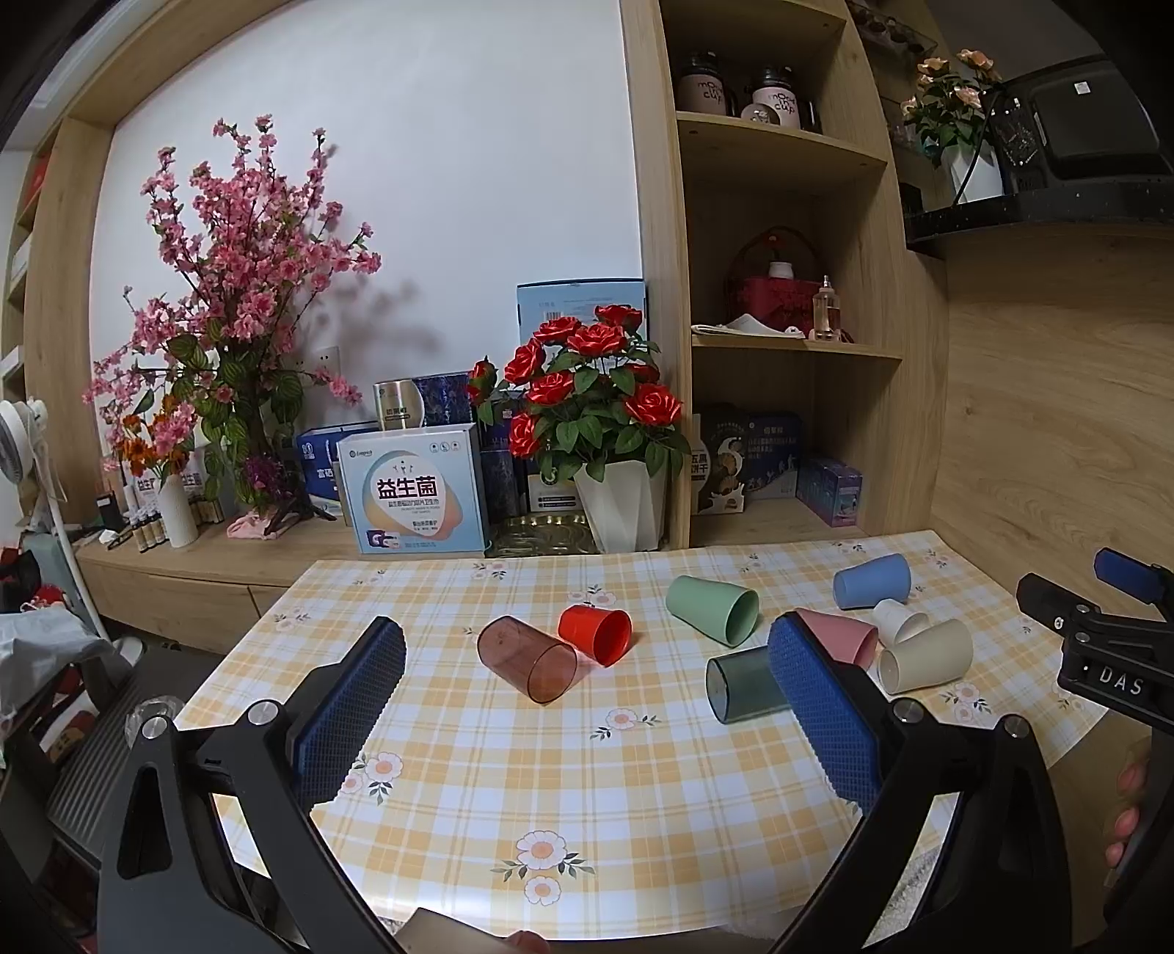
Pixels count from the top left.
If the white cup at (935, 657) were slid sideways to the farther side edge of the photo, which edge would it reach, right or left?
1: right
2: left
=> 2
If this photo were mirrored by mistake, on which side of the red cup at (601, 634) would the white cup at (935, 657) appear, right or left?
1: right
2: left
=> 2
